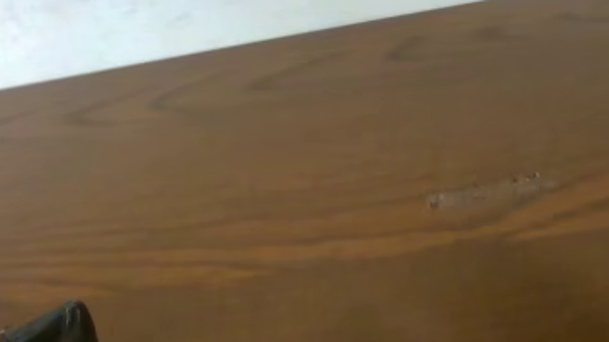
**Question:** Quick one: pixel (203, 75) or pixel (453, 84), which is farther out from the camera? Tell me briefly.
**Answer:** Pixel (203, 75), I'd say.

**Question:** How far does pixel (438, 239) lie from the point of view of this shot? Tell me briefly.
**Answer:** The depth is 32.5 centimetres.

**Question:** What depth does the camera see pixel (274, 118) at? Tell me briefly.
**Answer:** Looks like 47.3 centimetres.

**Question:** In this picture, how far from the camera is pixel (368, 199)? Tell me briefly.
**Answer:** It's roughly 36.6 centimetres from the lens.

